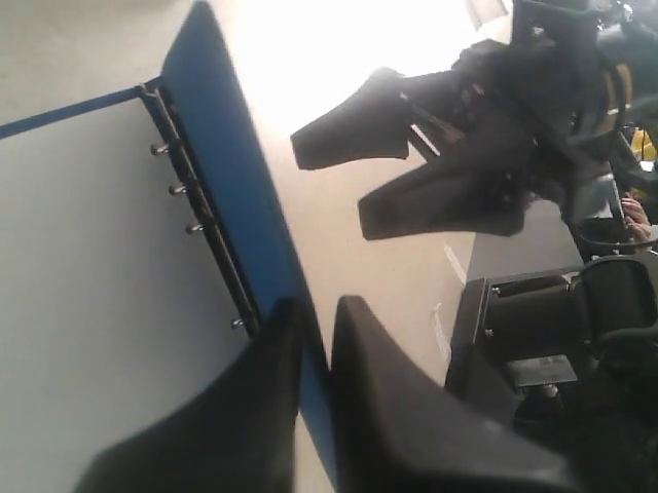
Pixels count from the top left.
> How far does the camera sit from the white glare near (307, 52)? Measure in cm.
approximately 46.8 cm
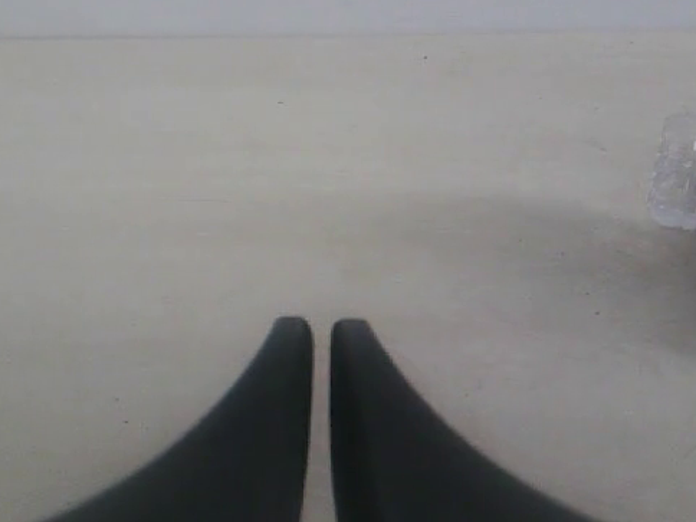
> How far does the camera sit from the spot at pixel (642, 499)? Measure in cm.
approximately 29.9 cm
